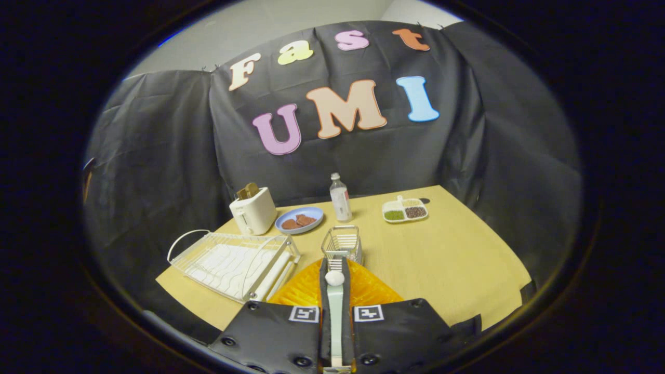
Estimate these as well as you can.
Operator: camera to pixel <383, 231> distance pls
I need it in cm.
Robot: 54.0cm.
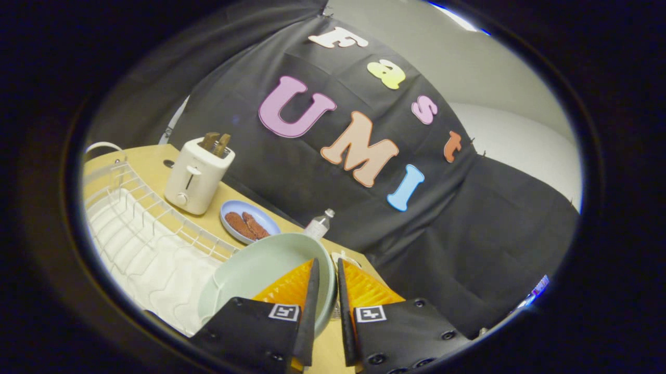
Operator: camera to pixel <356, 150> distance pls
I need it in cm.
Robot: 84.9cm.
